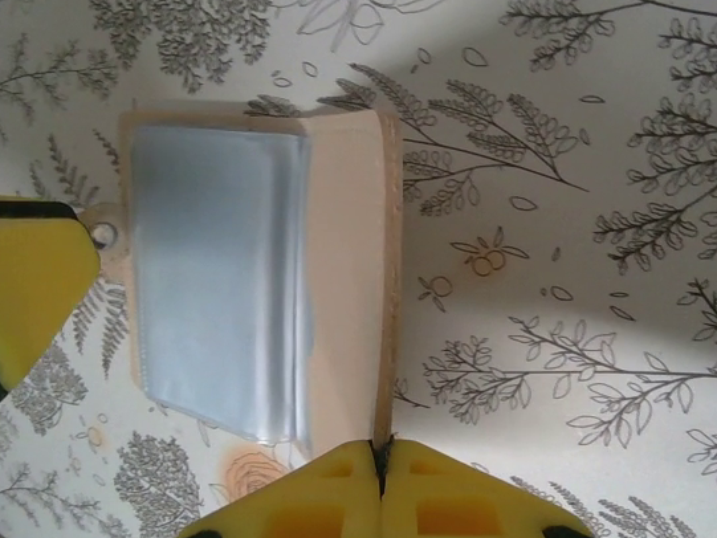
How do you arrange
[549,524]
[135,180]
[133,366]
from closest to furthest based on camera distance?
[549,524], [135,180], [133,366]

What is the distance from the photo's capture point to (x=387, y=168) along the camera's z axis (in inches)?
5.28

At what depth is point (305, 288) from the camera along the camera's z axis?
0.508 ft

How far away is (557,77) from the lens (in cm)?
11.5

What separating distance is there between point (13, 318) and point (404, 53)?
0.358 feet

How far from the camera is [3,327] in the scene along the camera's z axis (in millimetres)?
108

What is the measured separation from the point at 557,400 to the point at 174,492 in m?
0.16

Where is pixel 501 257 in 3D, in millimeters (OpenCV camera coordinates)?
(36, -3, 129)

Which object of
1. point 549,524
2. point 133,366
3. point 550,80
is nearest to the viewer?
point 549,524

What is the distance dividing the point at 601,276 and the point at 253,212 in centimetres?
9.7

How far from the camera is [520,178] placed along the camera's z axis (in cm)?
12.3

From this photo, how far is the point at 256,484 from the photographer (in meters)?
0.19

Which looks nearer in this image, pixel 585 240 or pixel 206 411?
pixel 585 240

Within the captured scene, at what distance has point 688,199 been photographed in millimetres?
107

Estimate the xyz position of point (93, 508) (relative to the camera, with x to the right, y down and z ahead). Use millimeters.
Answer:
(-127, 115, 249)

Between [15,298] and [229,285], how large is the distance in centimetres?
6.4

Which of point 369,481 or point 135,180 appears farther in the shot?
point 135,180

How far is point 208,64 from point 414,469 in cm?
13.9

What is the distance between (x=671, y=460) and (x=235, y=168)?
13.9 cm

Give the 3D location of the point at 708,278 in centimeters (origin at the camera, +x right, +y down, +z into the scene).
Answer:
(7.5, 0.2, 10.8)

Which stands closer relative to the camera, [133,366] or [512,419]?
[512,419]

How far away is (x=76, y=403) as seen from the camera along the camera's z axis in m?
0.24

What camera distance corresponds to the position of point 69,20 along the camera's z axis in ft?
0.63
